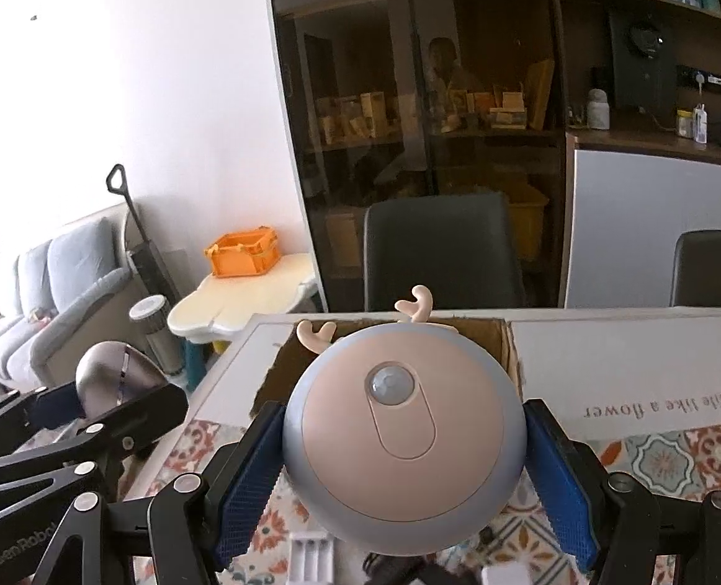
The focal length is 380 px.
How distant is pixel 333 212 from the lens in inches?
51.51

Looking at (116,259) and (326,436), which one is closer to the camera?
(326,436)

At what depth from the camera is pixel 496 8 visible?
2.779 feet

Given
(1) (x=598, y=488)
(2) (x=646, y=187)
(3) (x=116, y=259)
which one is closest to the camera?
(1) (x=598, y=488)

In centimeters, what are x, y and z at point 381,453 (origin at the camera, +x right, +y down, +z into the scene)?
(0.4, 3.9, 8.6)

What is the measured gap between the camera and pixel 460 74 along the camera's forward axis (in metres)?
1.038

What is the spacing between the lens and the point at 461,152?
3.668 feet

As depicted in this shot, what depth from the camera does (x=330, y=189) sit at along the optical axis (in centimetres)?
126.8

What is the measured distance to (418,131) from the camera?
1.095m

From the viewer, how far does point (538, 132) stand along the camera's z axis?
3.172 feet

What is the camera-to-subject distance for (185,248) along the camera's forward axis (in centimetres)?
189.6

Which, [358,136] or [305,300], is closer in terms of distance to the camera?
[358,136]

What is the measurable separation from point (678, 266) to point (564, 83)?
2.054ft

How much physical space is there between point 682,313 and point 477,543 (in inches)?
22.57

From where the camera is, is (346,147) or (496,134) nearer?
(496,134)

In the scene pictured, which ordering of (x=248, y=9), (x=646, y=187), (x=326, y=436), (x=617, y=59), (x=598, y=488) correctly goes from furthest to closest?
1. (x=248, y=9)
2. (x=617, y=59)
3. (x=646, y=187)
4. (x=326, y=436)
5. (x=598, y=488)

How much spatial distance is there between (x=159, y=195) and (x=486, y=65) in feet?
5.439

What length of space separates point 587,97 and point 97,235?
2371 mm

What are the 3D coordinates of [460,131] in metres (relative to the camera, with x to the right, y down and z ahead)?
(0.286, -0.484, 1.044)

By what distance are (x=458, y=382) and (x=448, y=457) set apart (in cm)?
2.1

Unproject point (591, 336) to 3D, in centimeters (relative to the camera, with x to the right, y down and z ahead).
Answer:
(37.3, 7.0, 53.7)

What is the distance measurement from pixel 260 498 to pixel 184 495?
0.023 metres

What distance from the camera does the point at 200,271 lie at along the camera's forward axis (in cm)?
194.0
